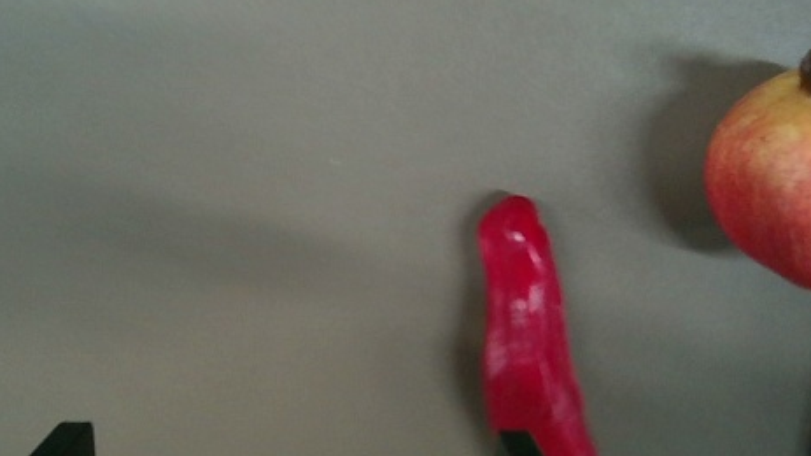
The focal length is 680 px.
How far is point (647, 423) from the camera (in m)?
0.30
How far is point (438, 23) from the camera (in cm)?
27.3
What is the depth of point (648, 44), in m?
0.27
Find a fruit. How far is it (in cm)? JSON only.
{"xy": [808, 179], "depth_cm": 21.1}
